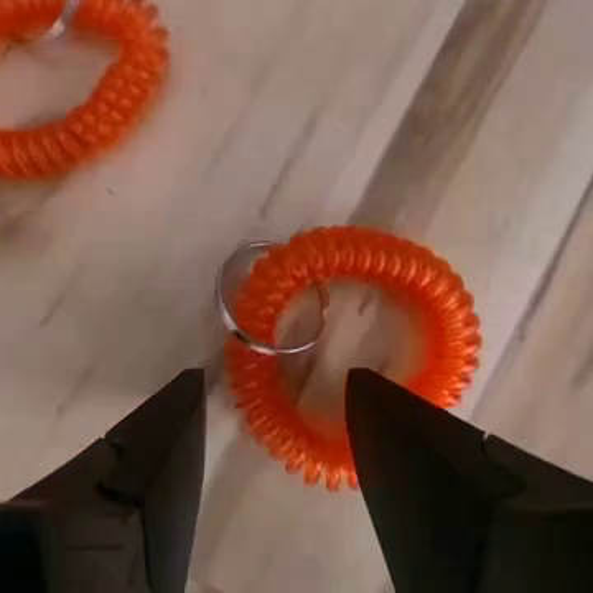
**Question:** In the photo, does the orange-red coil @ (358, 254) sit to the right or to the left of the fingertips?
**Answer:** Right

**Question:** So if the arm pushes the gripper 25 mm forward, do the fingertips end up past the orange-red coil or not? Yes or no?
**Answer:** Yes

